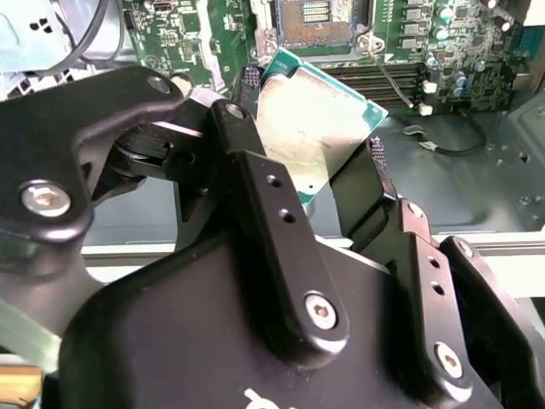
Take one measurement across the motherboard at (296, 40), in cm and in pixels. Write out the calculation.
Real size ≈ 29.3 cm
Opposite edges: (133, 40), (520, 40)
Size in the image = 520 - 133 = 387 px
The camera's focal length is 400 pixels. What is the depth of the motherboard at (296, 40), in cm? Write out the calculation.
Depth = focal length · real size / size in the image = 400 · 29.3 / 387 = 30.3 cm
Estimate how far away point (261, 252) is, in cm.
7.5
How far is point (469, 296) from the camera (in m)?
0.11
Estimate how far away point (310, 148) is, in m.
0.15
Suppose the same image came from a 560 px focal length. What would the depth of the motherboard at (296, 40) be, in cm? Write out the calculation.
Depth = focal length · real size / size in the image = 560 · 29.3 / 387 = 42.4 cm
